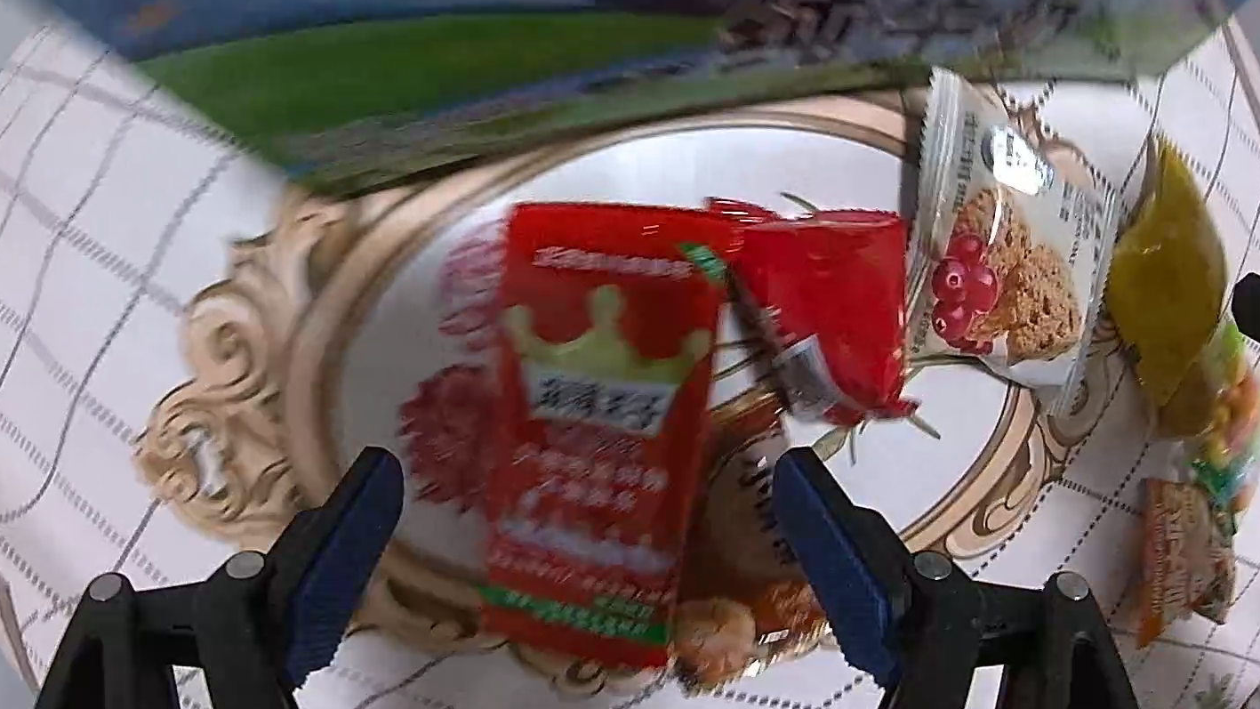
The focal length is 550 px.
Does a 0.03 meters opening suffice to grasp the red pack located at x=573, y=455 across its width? No
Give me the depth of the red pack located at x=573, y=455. ~0.136 meters
